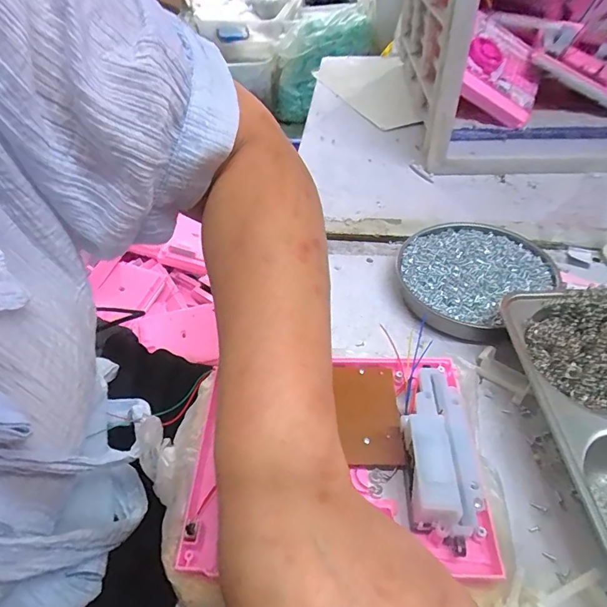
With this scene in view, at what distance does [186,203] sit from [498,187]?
398 mm

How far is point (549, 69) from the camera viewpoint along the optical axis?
1.929 ft

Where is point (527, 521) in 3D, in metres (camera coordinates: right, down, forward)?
(0.136, 0.133, 0.264)

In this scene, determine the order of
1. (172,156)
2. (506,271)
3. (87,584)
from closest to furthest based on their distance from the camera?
(172,156) < (87,584) < (506,271)

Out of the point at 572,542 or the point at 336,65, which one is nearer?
the point at 572,542

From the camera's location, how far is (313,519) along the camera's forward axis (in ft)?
0.565

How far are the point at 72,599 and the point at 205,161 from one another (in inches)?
10.81

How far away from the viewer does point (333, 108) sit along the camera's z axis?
0.718 m

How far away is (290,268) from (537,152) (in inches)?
17.50

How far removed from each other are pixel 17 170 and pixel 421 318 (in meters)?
0.303

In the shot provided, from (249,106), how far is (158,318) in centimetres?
64.8

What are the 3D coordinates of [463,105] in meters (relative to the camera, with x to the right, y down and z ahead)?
(0.210, -0.259, 0.569)

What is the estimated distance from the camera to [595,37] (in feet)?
2.179

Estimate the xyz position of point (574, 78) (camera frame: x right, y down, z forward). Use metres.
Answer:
(0.370, -0.306, 0.591)

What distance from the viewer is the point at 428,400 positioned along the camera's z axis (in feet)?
0.864

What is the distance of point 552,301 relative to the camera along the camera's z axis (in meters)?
0.332

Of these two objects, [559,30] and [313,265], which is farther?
[559,30]

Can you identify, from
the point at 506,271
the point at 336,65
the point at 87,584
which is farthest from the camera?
the point at 336,65

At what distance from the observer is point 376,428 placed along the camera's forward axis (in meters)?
0.270

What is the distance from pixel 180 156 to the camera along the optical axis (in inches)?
9.62

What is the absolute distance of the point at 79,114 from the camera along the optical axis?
0.688ft

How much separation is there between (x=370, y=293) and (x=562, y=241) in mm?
206

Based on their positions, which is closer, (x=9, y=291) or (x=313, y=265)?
(x=9, y=291)
